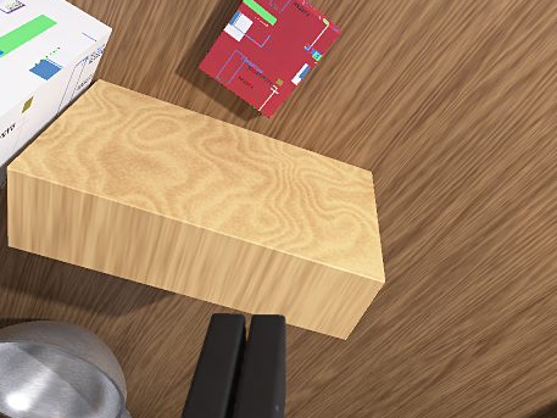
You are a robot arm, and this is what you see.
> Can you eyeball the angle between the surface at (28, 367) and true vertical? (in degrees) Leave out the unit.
47
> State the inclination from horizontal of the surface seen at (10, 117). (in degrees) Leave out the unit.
90
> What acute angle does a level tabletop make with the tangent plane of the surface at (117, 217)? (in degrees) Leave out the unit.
0
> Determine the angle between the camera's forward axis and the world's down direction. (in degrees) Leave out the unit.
38
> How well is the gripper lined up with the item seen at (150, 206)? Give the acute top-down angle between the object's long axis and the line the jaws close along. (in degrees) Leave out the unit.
20
